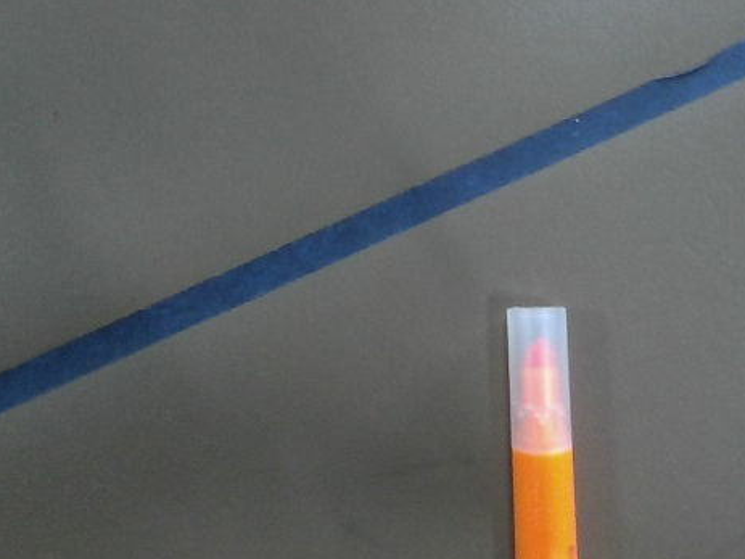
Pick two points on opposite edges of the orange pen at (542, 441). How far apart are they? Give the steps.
Real span ≈ 1.5 cm
Opposite edges: (512, 443), (571, 441)
Span in the image = √((571 − 512)² + (443 − 441)²) = 59 px
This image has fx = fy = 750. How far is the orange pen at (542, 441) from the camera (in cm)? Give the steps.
Distance from the camera = focal length × real span / span in the image = 750 × 1.5 / 59 = 19.1 cm
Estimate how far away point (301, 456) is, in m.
0.199
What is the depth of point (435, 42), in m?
0.213
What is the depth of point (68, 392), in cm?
20.2
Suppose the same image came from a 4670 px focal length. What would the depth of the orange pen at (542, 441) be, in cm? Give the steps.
Distance from the camera = focal length × real span / span in the image = 4670 × 1.5 / 59 = 118.7 cm
